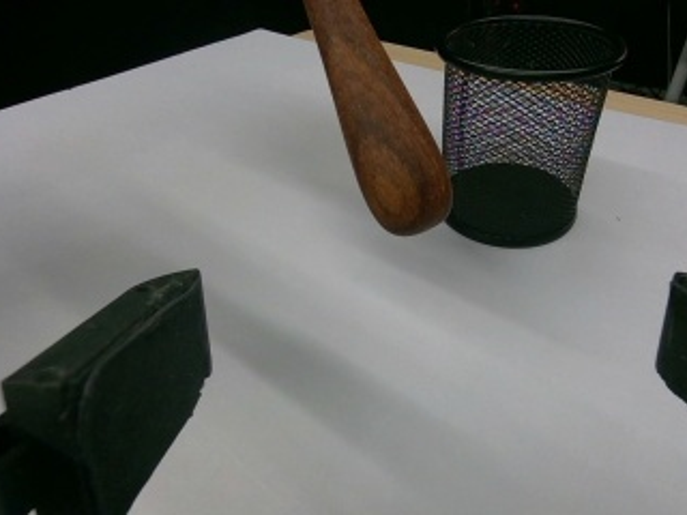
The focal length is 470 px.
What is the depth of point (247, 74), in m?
0.47
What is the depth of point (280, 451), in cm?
17.5
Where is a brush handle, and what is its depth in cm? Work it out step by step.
Location: (396, 155)
Edge pixels: (339, 124), (410, 100)
Apparent span = sqrt((410 - 339)^2 + (124 - 100)^2) = 75 px
True span: about 2.4 cm
Depth = focal length * true span / apparent span = 470 * 2.4 / 75 = 15.0 cm
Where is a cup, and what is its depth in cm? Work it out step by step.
Location: (552, 50)
Edge pixels: (443, 130), (595, 130)
Apparent span = 595 - 443 = 152 px
True span: about 7.5 cm
Depth = focal length * true span / apparent span = 470 * 7.5 / 152 = 23.2 cm
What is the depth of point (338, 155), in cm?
34.2
